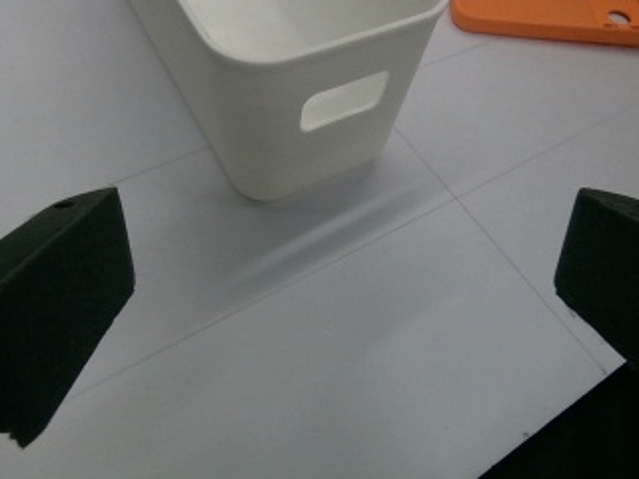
Which is further into the scene, point (162, 84) or point (376, 112)?
Answer: point (162, 84)
Taking 5 inches as the threshold, is point (536, 178) beyond it from the camera? True or false?
Answer: True
Let me know the depth of point (192, 108). I need it in inches.
Answer: 9
What's the camera depth reading for point (636, 148)? I need it in inches.
Answer: 10
